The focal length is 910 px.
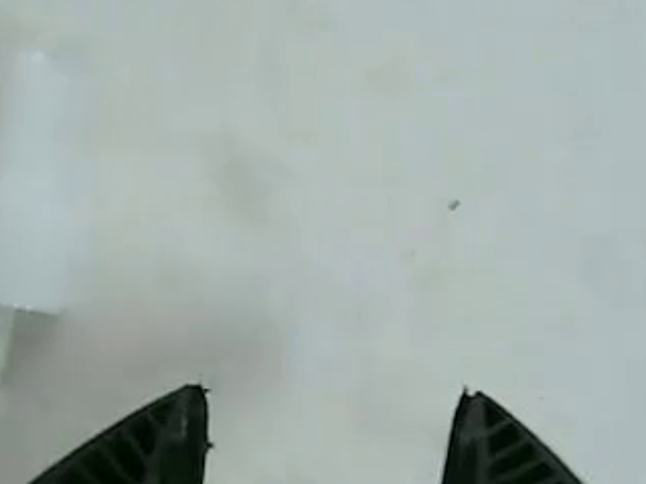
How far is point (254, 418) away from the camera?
16.5 cm

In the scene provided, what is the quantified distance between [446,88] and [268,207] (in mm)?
40

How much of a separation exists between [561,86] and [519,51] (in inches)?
0.41

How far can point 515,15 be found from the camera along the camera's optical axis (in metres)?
0.18

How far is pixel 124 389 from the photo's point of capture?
16.2cm

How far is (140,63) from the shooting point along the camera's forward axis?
16.6 centimetres

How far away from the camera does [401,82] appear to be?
0.567 ft

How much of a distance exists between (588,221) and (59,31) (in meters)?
0.10

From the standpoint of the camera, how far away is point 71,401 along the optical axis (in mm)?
160

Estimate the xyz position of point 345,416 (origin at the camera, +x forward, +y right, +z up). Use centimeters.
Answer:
(16.7, 0.4, -3.2)

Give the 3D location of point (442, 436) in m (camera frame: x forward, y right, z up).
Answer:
(0.170, 0.023, -0.037)

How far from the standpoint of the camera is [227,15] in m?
0.17

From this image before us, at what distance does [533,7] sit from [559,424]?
0.257 ft

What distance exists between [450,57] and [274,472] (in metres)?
0.08

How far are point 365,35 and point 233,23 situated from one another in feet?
0.08

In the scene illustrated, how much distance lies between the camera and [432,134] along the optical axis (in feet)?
0.57

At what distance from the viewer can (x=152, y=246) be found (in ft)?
0.54

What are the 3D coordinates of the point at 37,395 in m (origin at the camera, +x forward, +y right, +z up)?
(0.159, -0.051, -0.027)
